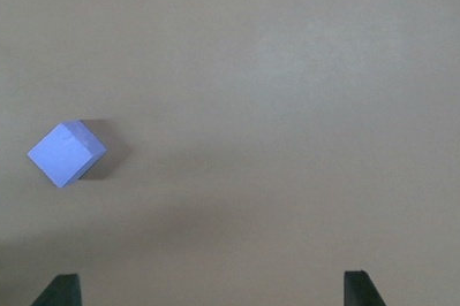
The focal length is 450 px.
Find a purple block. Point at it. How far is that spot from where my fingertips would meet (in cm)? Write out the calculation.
Where the fingertips would meet: pixel (214, 277), depth ~ 16.4 cm
Purple block: pixel (67, 152), depth ~ 54.7 cm
Ahead = object depth - fingertip depth = 54.7 - 16.4 = 38.3 cm
Right of the fingertips ~ -20.6 cm
Down from the fingertips ~ -1.5 cm
Straight-line distance = sqrt(ahead**2 + right**2 + down**2) = sqrt(38.3**2 + (-20.6)**2 + (-1.5)**2) = 43.5 cm
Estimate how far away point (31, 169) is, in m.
0.61
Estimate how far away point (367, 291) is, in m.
0.13
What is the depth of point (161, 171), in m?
0.61
